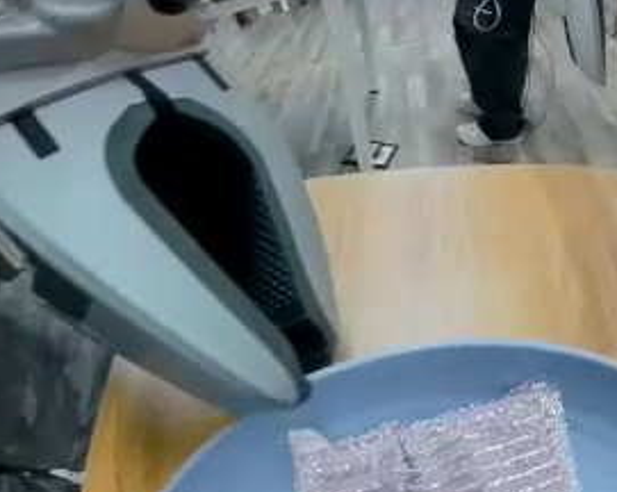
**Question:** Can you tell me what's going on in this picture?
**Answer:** A grey and black gripper is held over a wooden table beside a blue dish with a shiny, pale pinkish item in it, while someone in dark trousers stands in the background.

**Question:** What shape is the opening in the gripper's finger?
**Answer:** A long, tapered teardrop-like shape

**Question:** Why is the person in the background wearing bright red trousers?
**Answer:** The trousers the person is wearing are actually dark, not bright red.

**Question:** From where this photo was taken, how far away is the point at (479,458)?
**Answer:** 90 mm

